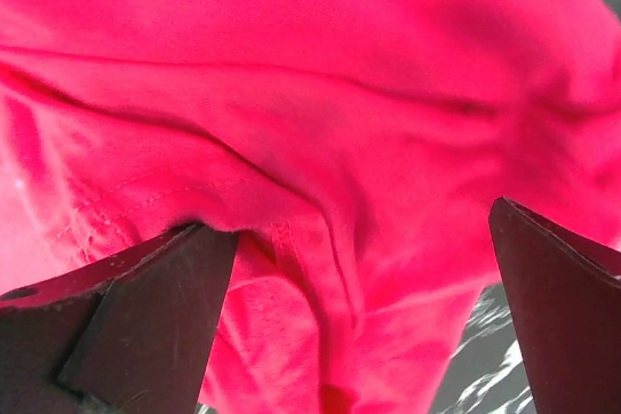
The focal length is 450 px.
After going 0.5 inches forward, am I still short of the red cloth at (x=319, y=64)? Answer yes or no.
yes
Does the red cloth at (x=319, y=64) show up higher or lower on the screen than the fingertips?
In the picture, the red cloth at (x=319, y=64) appears higher than the fingertips.
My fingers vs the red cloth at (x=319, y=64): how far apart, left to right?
Just about 1.2 centimeters left.
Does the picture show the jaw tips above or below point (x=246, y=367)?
The jaw tips appear above point (x=246, y=367) in the picture.
